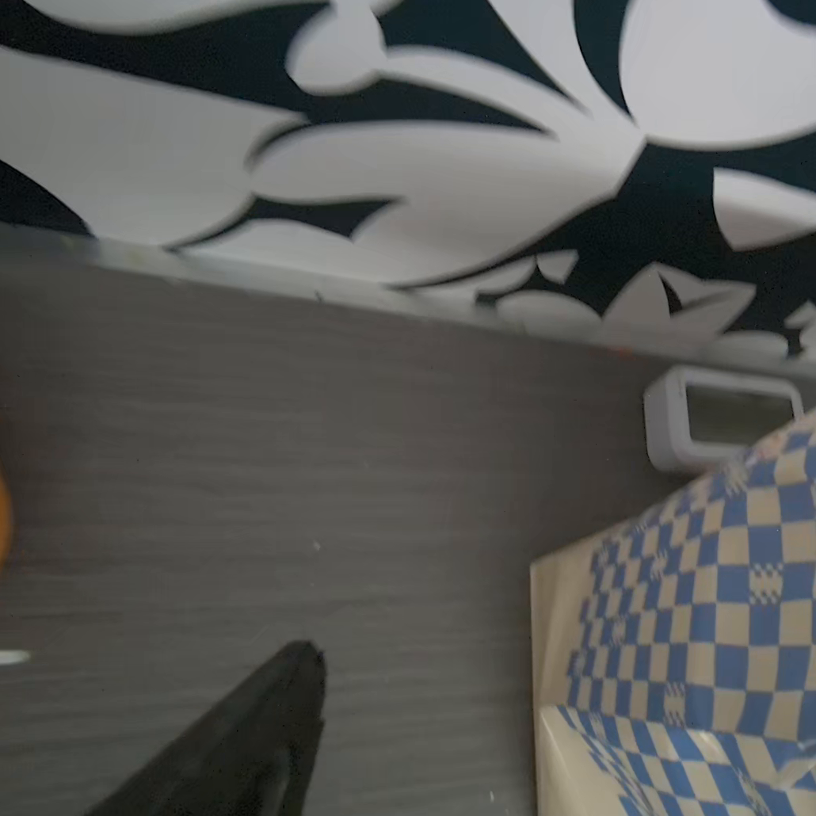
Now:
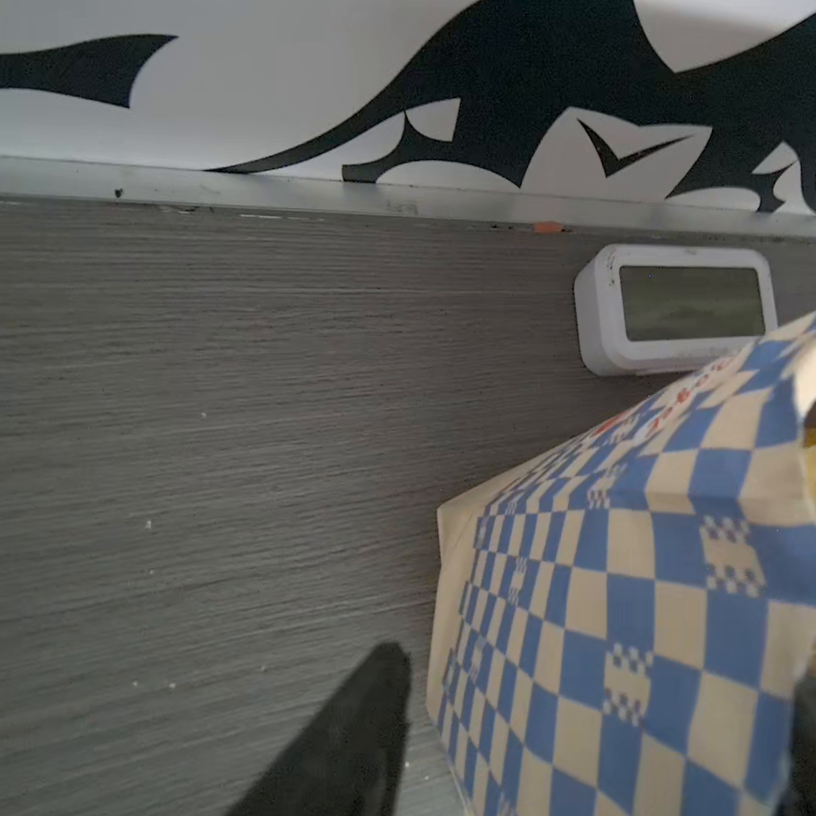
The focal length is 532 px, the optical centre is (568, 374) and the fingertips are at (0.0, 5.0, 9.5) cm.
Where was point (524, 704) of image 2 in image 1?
[684, 621]
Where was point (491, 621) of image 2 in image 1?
[632, 601]
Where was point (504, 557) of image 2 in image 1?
[637, 559]
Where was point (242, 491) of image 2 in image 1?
[385, 529]
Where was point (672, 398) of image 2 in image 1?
[768, 440]
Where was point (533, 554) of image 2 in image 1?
[674, 542]
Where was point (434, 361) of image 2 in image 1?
[532, 444]
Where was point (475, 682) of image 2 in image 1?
[620, 642]
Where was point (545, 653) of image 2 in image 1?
[701, 586]
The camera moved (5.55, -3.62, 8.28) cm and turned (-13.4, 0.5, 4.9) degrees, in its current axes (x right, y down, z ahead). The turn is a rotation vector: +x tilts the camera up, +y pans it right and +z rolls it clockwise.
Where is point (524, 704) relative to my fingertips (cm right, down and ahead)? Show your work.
Match in image 1: (684, 621)
Lens distortion: small
Without the rotation = (684, 621) rotated by (13.4, -0.5, -4.9) degrees = (685, 473)
Parallax in y = 473 − 704 = -231 px
Pixels from centre = 473 − 374 = 99 px
Depth = (focal length × move down − pixels from centre × move ahead) ÷ parallax = (532 × (-3.62) − 99 × 8.28) ÷ (-231) = (-1925.84 − 819.72) ÷ (-231) = -2745.56 ÷ (-231) = 11.9 cm
Right of the camera ≈ -1.0 cm
Down from the camera ≈ 6.9 cm
Offset = (right, down, depth) − fingertips = (-1.0, 6.9, 11.9) − (0.0, 5.0, 9.5) = (-1.0, 1.9, 2.4) cm
Would the fingertips close on that exact spot? no
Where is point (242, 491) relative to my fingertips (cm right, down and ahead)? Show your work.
Match in image 1: (385, 529)
Lens distortion: small
Without the rotation = (385, 529) rotated by (13.4, -0.5, -4.9) degrees = (396, 415)
Parallax in x = 396 − 242 = 154 px
Pixels from centre = 396 − 568 = -172 px
Depth = (focal length × move right − pixels from centre × move ahead) ÷ parallax = (532 × 5.55 − (-172) × 8.28) ÷ 154 = (2952.6 − (-1424.16)) ÷ 154 = 4376.76 ÷ 154 = 28.4 cm
Right of the camera ≈ -17.5 cm
Down from the camera ≈ 5.9 cm
Offset = (right, down, depth) − fingertips = (-17.5, 5.9, 28.4) − (0.0, 5.0, 9.5) = (-17.5, 0.9, 18.9) cm
Would the fingertips close on that exact spot? no
